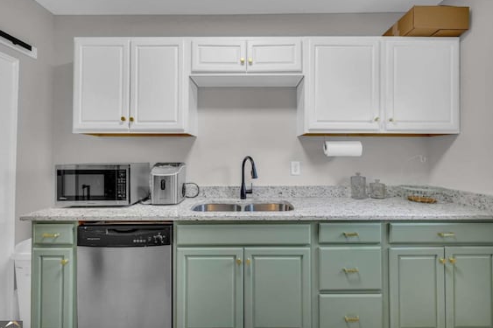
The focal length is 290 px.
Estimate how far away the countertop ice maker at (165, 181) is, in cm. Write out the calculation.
Opposite edges: (167, 162), (167, 205)
True size ≈ 31.2 cm
Size in pixels = 205 − 162 = 43 px
Distance from the camera = focal length × true size / size in pixels = 290 × 31.2 / 43 = 210.4 cm
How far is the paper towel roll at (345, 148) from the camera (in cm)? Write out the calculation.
Opposite edges: (323, 148), (362, 148)
True size ≈ 30.7 cm
Size in pixels = 362 − 323 = 39 px
Distance from the camera = focal length × true size / size in pixels = 290 × 30.7 / 39 = 228.3 cm
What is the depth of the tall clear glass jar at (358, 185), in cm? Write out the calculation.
Opposite edges: (357, 172), (359, 199)
True size ≈ 22.2 cm
Size in pixels = √((359 − 357)² + (199 − 172)²) = 27 px
Distance from the camera = focal length × true size / size in pixels = 290 × 22.2 / 27 = 238.4 cm
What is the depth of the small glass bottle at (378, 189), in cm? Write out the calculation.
Opposite edges: (377, 179), (377, 198)
True size ≈ 16.2 cm
Size in pixels = 198 − 179 = 19 px
Distance from the camera = focal length × true size / size in pixels = 290 × 16.2 / 19 = 247.3 cm
